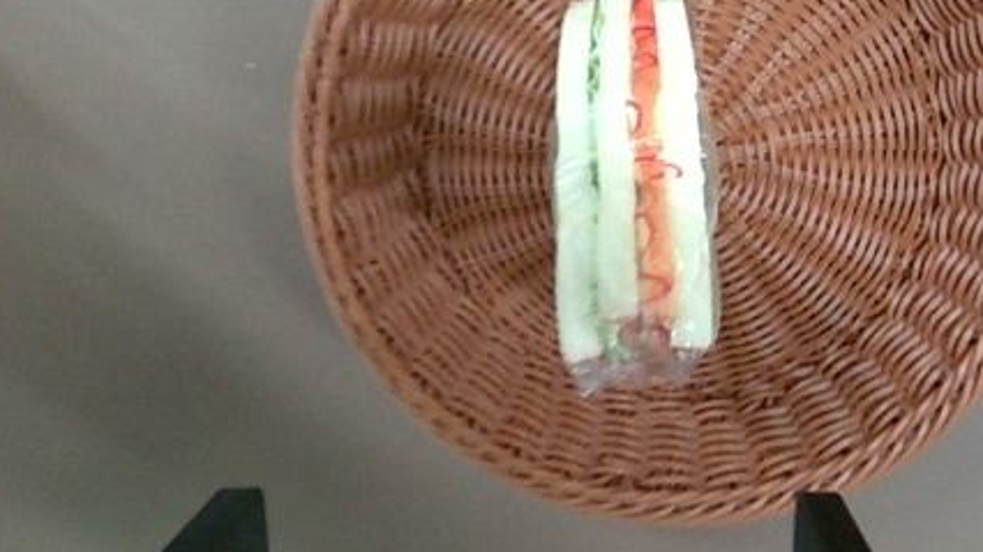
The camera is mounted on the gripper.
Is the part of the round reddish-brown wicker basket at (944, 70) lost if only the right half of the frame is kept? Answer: no
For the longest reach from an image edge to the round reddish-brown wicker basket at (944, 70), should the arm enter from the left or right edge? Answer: left
